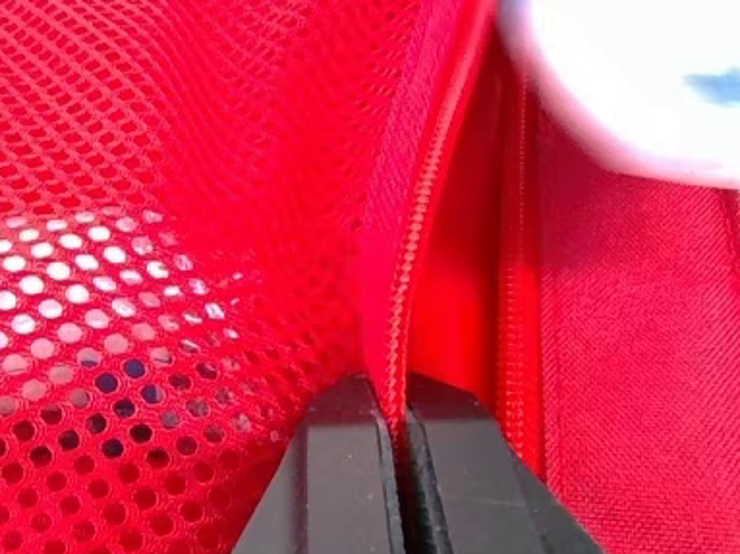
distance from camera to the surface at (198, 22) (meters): 0.14
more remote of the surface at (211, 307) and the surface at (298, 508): surface at (211, 307)
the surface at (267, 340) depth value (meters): 0.10
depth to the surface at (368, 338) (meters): 0.09
